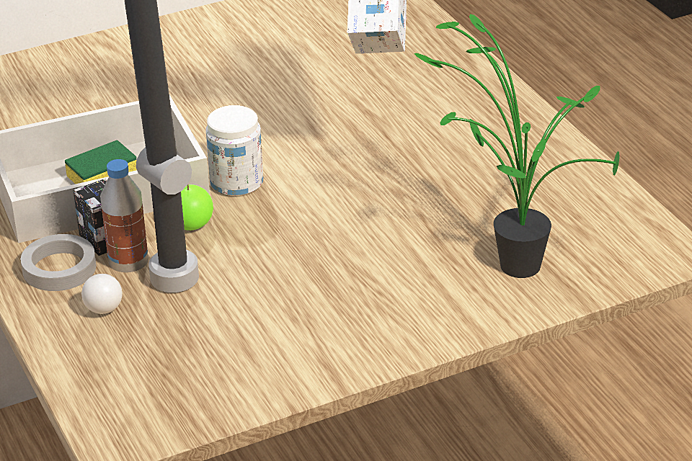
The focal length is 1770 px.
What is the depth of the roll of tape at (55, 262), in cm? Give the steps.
True size ≈ 10.5 cm
Opposite edges: (21, 267), (94, 257)
Size in pixels = √((94 − 21)² + (267 − 257)²) = 74 px
Distance = focal length × true size ÷ size in pixels = 1770 × 10.5 ÷ 74 = 251.1 cm
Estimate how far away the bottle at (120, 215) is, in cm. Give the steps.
True size ≈ 5.6 cm
Opposite edges: (103, 218), (142, 213)
Size in pixels = √((142 − 103)² + (218 − 213)²) = 39 px
Distance = focal length × true size ÷ size in pixels = 1770 × 5.6 ÷ 39 = 254.2 cm
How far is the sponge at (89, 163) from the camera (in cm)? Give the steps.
True size ≈ 10.6 cm
Opposite edges: (66, 169), (132, 153)
Size in pixels = √((132 − 66)² + (169 − 153)²) = 68 px
Distance = focal length × true size ÷ size in pixels = 1770 × 10.6 ÷ 68 = 275.9 cm
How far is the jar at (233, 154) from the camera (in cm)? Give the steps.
True size ≈ 13.8 cm
Opposite edges: (231, 105), (236, 195)
Size in pixels = √((236 − 231)² + (195 − 105)²) = 90 px
Distance = focal length × true size ÷ size in pixels = 1770 × 13.8 ÷ 90 = 271.4 cm
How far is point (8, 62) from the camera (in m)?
3.072
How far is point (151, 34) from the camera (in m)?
2.294
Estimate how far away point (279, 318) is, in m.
2.479
